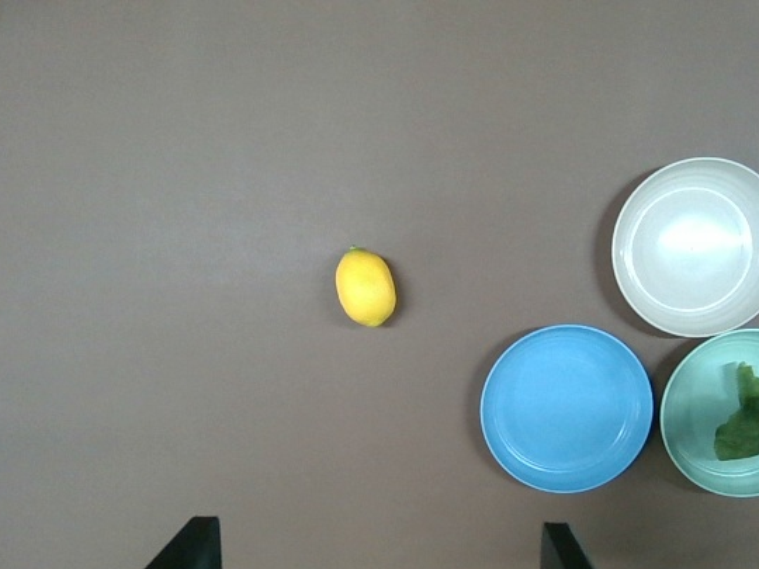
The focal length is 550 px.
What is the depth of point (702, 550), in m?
0.662
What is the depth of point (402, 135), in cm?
62.2
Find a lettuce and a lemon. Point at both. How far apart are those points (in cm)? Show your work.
Lettuce: pixel (745, 423), depth ≈ 62.4 cm
Lemon: pixel (366, 288), depth ≈ 58.0 cm
Gap in the image plane ≈ 45.9 cm
Depth gap = 62.4 - 58.0 = 4.4 cm
Distance = sqrt(gap in the image plane^2 + depth gap^2) = sqrt(45.9^2 + 4.4^2) = 46.1 cm
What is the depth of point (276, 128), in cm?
62.5
